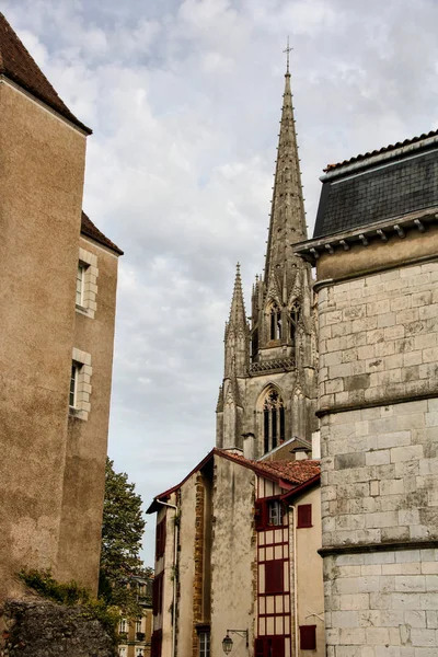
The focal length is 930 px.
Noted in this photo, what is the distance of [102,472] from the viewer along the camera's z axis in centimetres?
1845

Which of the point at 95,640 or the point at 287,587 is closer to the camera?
the point at 95,640

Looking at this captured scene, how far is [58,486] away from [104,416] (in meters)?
2.60

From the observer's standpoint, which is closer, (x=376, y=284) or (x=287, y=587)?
(x=376, y=284)

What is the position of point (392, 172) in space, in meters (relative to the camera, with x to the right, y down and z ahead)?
(3.01, -2.71, 16.08)

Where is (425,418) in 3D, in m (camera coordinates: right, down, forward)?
(3.17, 1.39, 14.25)

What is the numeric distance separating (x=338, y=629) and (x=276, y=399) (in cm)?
5484

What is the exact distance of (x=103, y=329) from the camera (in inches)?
756

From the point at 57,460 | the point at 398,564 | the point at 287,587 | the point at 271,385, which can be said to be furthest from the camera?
the point at 271,385

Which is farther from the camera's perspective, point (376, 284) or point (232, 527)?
point (232, 527)

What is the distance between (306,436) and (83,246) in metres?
47.8

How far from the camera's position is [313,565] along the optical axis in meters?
24.3

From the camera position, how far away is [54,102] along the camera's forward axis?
17875 mm

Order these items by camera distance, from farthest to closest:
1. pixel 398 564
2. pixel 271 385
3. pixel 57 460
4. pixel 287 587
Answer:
pixel 271 385
pixel 287 587
pixel 57 460
pixel 398 564

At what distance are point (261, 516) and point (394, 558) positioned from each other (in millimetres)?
12599

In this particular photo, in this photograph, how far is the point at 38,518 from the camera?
1600cm

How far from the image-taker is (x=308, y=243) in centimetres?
1631

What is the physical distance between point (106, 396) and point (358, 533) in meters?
6.67

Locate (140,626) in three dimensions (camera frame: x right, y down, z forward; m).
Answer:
(-4.91, 18.72, 58.16)

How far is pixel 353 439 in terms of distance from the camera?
14938 millimetres

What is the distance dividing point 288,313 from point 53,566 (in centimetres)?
5635

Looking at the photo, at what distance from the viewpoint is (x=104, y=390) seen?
1900 cm

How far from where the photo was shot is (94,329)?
18.9 metres
